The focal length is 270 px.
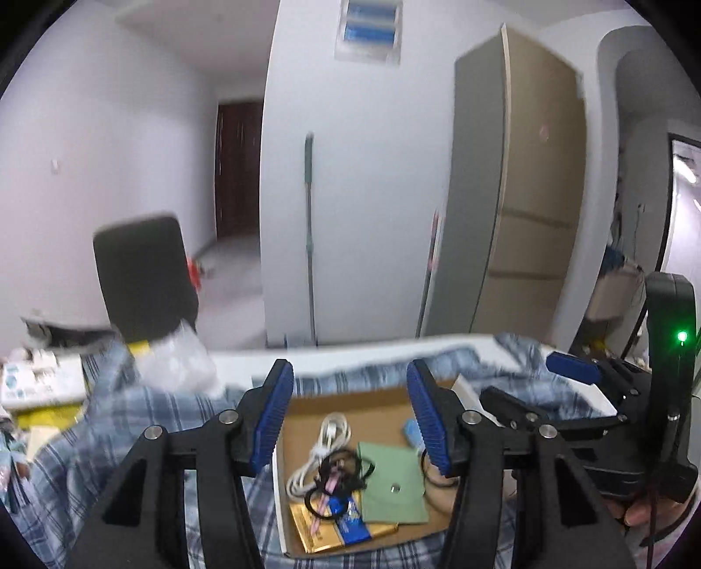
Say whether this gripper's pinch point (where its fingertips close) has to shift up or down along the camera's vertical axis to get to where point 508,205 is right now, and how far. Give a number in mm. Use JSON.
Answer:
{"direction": "up", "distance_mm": 373}

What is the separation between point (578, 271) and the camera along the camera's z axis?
111.9 cm

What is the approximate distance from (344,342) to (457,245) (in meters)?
0.847

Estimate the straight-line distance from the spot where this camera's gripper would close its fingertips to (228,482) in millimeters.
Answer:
89

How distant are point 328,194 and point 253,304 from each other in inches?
50.65

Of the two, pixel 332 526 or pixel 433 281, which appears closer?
pixel 332 526

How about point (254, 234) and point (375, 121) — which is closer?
point (375, 121)

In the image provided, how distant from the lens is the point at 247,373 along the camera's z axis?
0.375m

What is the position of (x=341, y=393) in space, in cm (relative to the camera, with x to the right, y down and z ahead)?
(-1.0, 11.6, 30.3)

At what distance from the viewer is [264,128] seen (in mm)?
1052

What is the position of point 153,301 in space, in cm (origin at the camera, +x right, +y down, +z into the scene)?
(-72.0, 2.2, 79.6)

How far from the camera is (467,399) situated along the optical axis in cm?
30.9

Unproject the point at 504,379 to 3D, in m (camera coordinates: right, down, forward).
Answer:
(0.234, 0.127, 0.346)

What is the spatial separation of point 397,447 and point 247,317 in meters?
1.890

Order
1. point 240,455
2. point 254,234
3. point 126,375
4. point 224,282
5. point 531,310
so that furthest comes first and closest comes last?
point 254,234 > point 224,282 > point 531,310 > point 126,375 > point 240,455

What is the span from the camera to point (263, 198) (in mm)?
1199

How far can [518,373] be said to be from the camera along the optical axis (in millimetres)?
348

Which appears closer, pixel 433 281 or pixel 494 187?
pixel 494 187

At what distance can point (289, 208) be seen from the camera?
1.237m

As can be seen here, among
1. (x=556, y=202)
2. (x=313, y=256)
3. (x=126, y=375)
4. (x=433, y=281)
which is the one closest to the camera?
(x=126, y=375)

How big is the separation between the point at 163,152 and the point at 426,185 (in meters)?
2.474

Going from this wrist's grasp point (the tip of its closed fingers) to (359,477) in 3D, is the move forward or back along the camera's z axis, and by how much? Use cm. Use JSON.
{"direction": "forward", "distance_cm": 7.7}

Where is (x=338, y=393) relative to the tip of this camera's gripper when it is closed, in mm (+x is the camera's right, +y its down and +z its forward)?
(-14, 80, 172)

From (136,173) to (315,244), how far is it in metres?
1.815

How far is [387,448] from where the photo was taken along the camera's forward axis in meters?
0.253

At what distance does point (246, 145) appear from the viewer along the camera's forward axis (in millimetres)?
3210

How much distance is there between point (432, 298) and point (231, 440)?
61.02 inches
